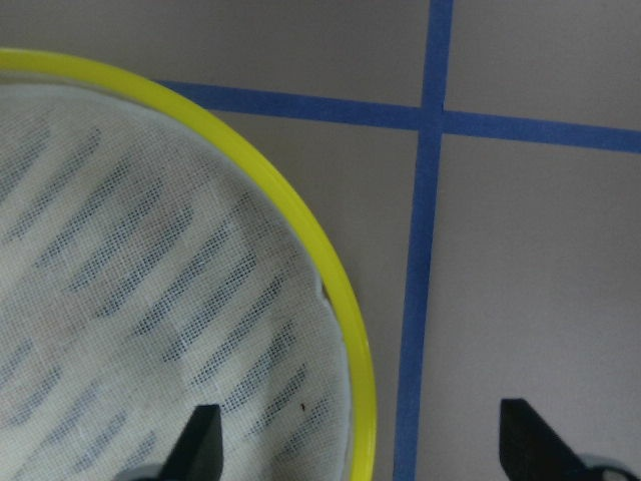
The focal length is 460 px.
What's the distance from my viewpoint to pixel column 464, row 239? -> Looking through the camera, pixel column 464, row 239 is about 0.196 m away.
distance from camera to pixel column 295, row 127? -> The z-distance from the camera to pixel column 295, row 127 is 0.191 m.
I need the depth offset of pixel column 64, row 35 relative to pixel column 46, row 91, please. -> With pixel column 46, row 91 set to zero depth, pixel column 64, row 35 sits at 0.025 m.
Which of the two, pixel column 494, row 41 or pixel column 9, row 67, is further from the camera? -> From the camera's viewpoint, the farther of pixel column 494, row 41 and pixel column 9, row 67 is pixel column 494, row 41.
